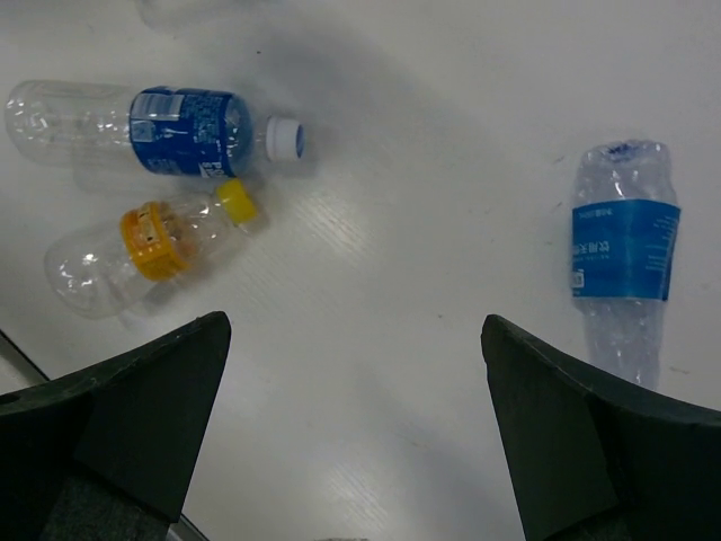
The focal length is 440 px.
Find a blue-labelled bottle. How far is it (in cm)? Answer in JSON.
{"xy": [163, 130], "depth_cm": 30.0}
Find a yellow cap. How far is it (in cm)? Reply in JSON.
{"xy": [231, 194], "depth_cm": 32.1}
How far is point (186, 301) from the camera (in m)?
0.35
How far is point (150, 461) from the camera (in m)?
0.10
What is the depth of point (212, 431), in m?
0.34
